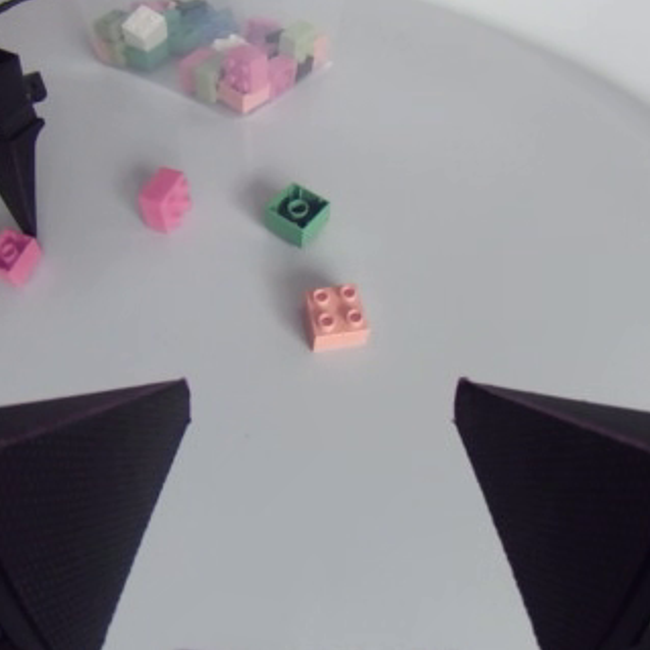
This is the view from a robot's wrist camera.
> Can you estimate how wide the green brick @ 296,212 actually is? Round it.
Roughly 4 centimeters
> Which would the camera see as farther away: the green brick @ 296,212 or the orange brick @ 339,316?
The green brick
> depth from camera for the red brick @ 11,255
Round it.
Roughly 26 centimeters
